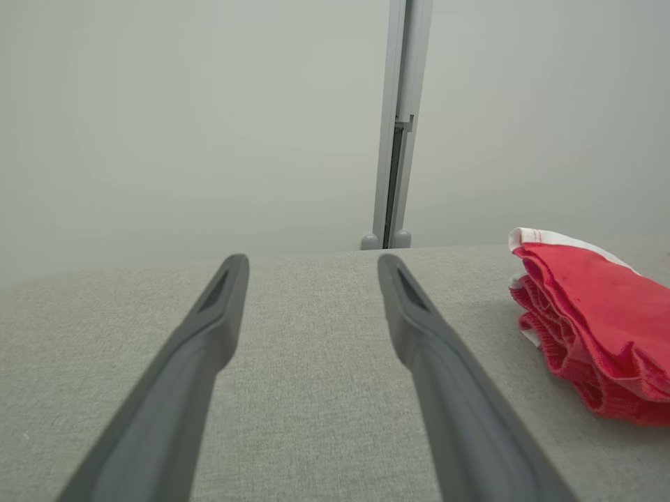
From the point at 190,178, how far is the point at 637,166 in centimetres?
105.7

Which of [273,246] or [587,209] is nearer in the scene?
[273,246]

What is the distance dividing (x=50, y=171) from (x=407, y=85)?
2.364 ft

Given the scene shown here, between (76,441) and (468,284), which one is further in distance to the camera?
(468,284)

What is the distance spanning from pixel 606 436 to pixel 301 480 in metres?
0.193

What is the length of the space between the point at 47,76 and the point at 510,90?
0.886 metres

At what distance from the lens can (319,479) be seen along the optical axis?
0.193 m

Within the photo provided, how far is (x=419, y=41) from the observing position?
64.3 cm

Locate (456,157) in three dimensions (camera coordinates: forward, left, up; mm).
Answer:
(763, -269, 210)

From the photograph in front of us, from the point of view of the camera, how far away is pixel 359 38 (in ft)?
2.013

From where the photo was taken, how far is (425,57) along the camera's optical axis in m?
0.658

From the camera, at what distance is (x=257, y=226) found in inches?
29.29

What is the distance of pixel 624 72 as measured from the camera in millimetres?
725

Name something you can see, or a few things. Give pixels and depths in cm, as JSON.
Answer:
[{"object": "garment", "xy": [630, 335], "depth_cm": 20.9}]

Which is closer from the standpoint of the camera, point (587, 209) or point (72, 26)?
point (72, 26)

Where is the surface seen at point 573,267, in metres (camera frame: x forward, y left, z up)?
(0.262, -0.180, -0.012)

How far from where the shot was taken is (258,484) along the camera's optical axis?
7.49 inches

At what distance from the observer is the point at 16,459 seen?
0.194m
